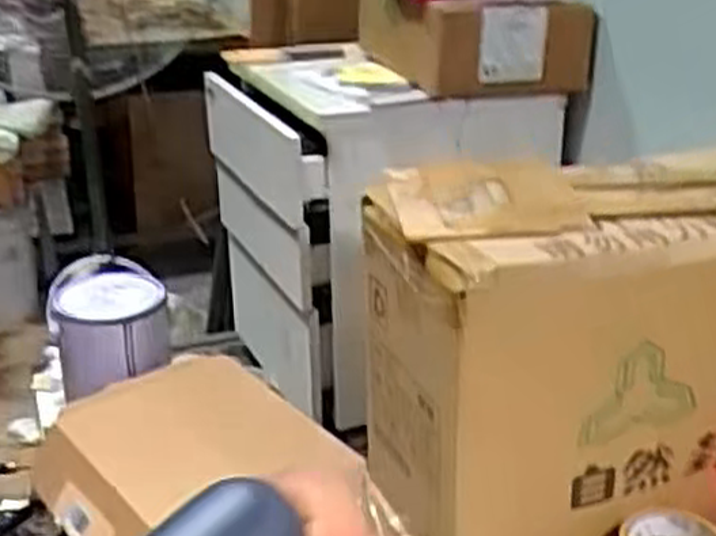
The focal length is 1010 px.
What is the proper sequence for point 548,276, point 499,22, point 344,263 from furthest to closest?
point 344,263
point 499,22
point 548,276

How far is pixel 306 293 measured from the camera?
5.117 ft

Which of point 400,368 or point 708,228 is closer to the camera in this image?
point 708,228

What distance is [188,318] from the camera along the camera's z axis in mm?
2485

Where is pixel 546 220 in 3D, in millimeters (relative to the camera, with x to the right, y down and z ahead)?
(146, -37, 771)

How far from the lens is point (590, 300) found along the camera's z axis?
745 millimetres

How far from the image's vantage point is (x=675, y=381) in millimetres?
799

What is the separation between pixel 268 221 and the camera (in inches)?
63.42

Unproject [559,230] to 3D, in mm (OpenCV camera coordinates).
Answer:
(157, -30, 778)

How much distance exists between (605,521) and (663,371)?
142 mm

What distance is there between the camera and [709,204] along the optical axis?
851 millimetres

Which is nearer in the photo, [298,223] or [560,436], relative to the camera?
[560,436]

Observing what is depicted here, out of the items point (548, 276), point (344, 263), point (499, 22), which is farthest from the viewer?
point (344, 263)

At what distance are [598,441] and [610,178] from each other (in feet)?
0.772

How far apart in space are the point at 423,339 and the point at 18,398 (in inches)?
81.77

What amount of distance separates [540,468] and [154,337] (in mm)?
903

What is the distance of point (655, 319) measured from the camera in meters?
0.767

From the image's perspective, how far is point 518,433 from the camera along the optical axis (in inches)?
31.10

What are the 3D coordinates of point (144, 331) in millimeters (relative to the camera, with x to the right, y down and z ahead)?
(-319, 97, 1570)

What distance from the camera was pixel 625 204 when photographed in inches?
32.65

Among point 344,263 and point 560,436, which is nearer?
point 560,436

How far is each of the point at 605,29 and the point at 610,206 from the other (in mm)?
475

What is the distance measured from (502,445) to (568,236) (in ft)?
0.573
